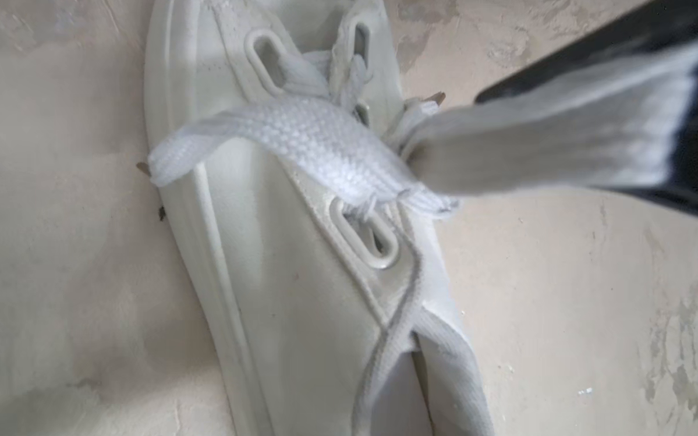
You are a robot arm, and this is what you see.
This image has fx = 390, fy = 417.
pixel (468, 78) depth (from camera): 25 cm
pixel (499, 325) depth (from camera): 24 cm
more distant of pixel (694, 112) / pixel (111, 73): Pixel (111, 73)
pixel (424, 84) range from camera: 23 cm
